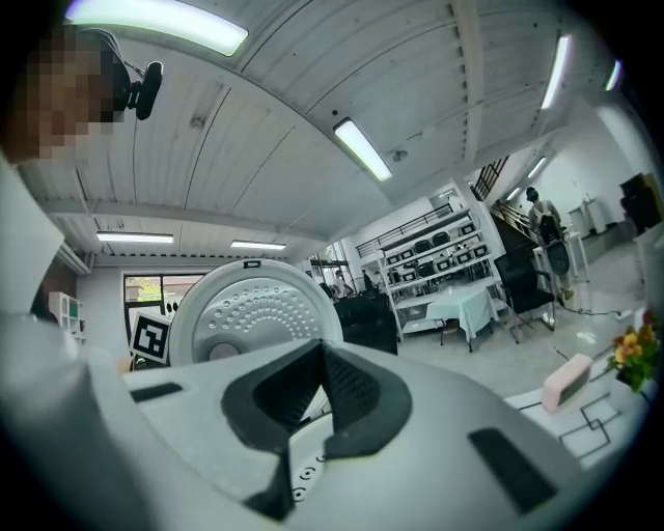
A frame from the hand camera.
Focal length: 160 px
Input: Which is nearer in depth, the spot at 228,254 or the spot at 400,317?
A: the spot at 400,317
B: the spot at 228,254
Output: A
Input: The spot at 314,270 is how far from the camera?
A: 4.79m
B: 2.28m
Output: A
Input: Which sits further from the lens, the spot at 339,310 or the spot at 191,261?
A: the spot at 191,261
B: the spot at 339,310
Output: A
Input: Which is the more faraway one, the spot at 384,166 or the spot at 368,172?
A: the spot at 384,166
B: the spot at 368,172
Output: B
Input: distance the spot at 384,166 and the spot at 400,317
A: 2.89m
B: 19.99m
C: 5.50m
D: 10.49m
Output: A
